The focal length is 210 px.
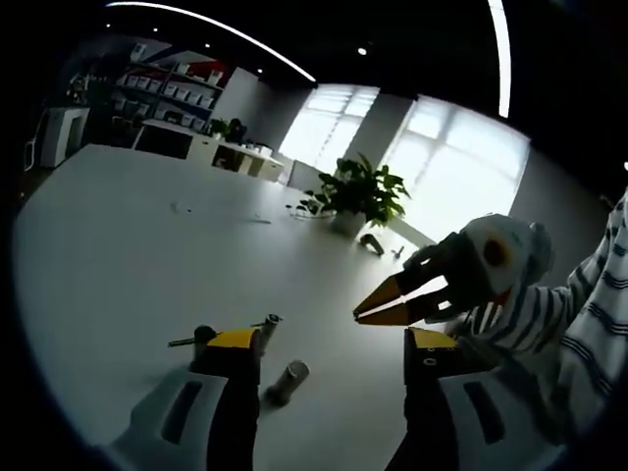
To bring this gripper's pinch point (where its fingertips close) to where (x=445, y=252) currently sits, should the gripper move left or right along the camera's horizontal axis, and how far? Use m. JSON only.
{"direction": "right", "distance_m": 0.112}

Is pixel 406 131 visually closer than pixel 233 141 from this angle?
Yes

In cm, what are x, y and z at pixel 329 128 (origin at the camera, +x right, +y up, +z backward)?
(1.5, 202.0, -336.8)

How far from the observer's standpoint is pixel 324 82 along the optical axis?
3.414 m

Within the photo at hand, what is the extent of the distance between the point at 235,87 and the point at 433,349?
5.807 metres

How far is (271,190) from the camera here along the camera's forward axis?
1.019 metres

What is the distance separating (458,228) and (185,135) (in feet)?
11.968

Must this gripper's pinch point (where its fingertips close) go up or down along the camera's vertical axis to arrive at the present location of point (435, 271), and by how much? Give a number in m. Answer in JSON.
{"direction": "up", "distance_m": 0.029}

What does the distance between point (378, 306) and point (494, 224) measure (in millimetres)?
125

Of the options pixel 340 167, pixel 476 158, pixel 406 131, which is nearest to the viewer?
pixel 340 167

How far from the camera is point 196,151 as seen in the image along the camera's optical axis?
2.168 meters

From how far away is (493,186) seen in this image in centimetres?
180.2

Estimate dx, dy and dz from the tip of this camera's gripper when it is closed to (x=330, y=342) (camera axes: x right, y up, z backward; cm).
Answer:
(-0.1, -9.7, -17.3)

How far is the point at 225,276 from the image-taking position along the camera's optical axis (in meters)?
0.302

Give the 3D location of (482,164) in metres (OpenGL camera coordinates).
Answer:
(1.849, 0.911, -1.873)

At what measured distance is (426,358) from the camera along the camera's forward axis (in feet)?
0.251

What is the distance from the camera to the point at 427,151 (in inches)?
90.75

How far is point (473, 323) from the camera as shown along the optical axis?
21.4 cm

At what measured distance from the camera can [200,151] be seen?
2.204m

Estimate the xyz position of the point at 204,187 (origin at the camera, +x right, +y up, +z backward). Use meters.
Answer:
(-0.415, 0.175, -0.593)

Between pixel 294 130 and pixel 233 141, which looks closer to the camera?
pixel 233 141

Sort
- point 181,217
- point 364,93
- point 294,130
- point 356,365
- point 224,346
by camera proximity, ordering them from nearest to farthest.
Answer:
1. point 224,346
2. point 356,365
3. point 181,217
4. point 364,93
5. point 294,130

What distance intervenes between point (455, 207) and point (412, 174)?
0.706 m

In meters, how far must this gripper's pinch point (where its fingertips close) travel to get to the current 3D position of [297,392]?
0.137

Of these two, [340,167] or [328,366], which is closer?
[328,366]

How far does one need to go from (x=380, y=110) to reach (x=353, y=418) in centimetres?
338.7

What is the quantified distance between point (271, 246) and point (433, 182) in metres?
2.400
